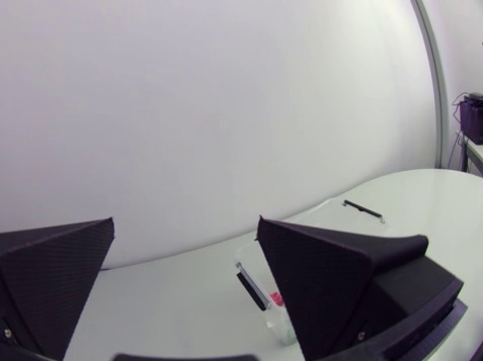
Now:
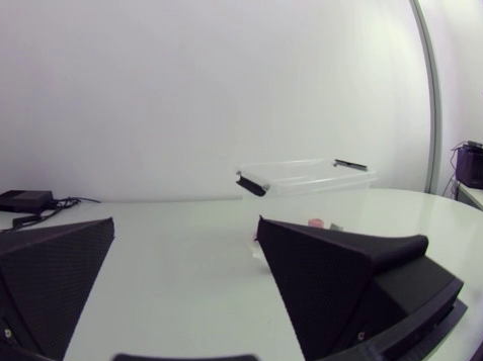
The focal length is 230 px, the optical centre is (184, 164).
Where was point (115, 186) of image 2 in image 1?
[117, 253]
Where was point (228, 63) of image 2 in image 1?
[197, 92]
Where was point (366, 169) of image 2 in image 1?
[381, 218]
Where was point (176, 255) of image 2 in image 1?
[194, 338]
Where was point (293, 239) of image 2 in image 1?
on the gripper
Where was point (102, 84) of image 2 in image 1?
[65, 157]
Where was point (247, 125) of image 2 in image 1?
[237, 159]
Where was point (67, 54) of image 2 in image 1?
[17, 131]
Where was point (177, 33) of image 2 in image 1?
[127, 73]
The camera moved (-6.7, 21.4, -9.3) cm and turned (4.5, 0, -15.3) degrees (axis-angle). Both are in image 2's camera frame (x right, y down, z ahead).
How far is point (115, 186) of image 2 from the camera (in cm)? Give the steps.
In image 1: (117, 253)
Lens distortion: too large to triangulate
Depth by eye ≈ 80.8 cm
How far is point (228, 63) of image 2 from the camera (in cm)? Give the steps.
In image 1: (197, 92)
Lens distortion: too large to triangulate
Depth by eye ≈ 72.7 cm
